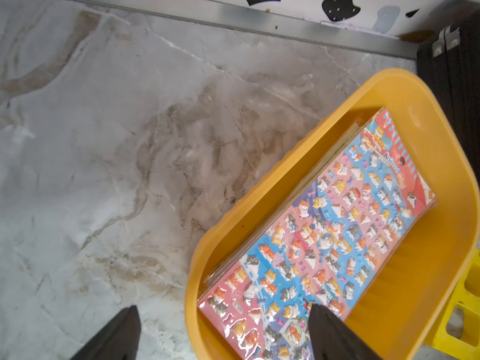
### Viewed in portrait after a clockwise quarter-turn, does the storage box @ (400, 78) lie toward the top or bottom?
bottom

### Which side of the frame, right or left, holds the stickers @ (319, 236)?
right

